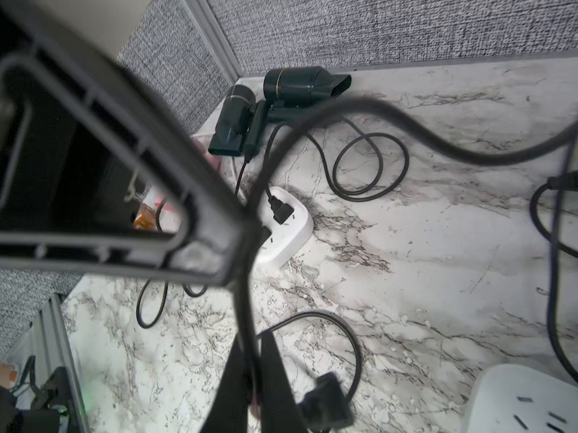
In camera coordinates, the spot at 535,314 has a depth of 9.2 in.
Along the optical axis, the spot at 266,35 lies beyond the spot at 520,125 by 10.7 in.
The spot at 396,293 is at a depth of 10.9 in.
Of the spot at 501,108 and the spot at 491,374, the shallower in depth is the spot at 491,374.
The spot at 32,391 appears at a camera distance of 15.2 in.
